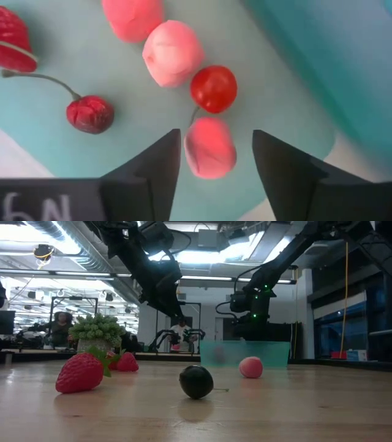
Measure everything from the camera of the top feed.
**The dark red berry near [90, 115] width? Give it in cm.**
Around 2.6 cm

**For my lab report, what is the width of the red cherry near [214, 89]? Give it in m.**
Around 0.024 m

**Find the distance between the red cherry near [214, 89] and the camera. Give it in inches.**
Around 4.1 in

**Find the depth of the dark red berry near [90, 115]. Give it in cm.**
Around 11.2 cm

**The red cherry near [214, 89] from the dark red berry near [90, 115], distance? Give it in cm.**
Around 7.1 cm

